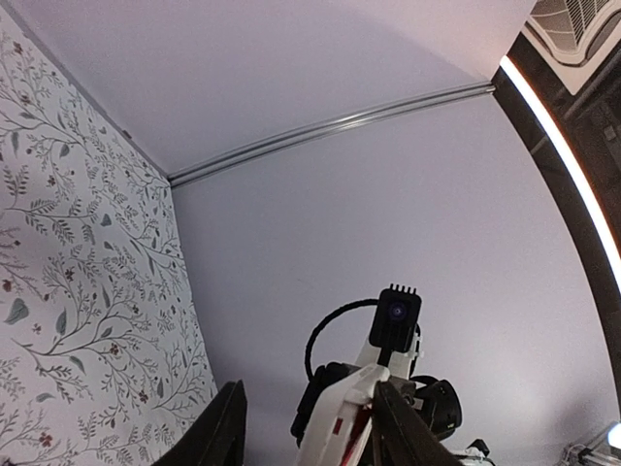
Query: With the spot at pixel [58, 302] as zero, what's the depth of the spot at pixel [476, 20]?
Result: about 31.1 cm
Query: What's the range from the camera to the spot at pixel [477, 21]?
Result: about 58.5 cm
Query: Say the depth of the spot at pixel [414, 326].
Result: about 25.0 cm
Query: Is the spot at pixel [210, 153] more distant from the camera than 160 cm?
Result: no
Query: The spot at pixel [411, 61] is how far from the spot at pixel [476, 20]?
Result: about 18.9 cm
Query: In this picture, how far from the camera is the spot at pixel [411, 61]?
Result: about 67.9 cm
